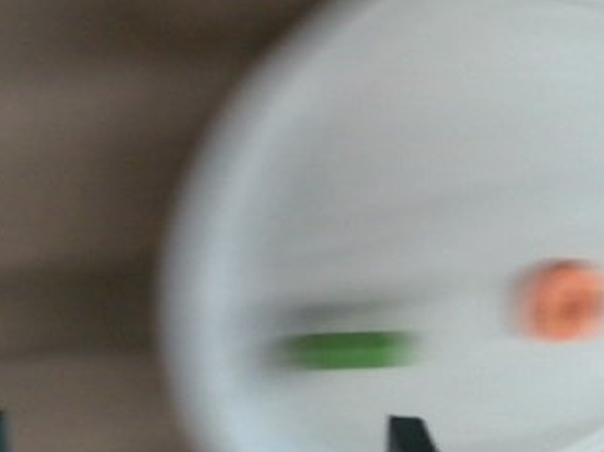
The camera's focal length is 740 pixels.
Q1. is the camera less than 10 cm away from point x=177, y=278
Reply YES or NO.
A1. NO

Q2. Let me know the depth of point x=139, y=278. Measure in centimeters.
A2. 21.1 cm

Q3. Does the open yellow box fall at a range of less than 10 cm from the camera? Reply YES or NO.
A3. not in frame

Q4. If you measured straight from point x=406, y=403 to the thin green bar at x=347, y=348 with a ruler, what would you get? Measure in centimeters.
A4. 3.2 cm

